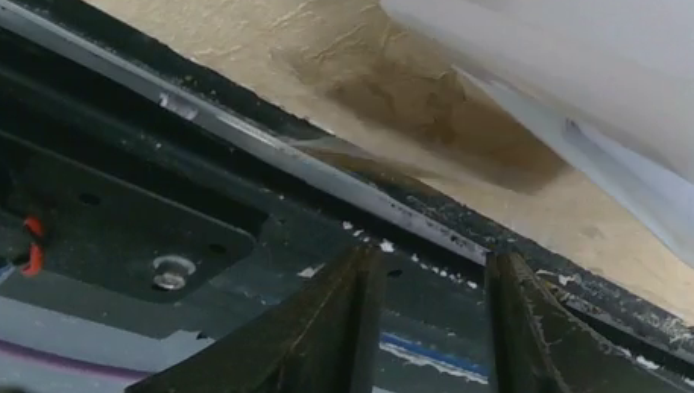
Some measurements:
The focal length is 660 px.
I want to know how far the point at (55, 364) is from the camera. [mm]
about 335 mm
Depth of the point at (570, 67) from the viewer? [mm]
about 84 mm
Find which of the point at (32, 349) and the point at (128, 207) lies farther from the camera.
the point at (32, 349)
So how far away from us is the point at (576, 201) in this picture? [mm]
about 202 mm
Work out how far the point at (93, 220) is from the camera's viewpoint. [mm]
about 217 mm
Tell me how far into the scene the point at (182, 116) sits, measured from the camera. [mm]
about 198 mm
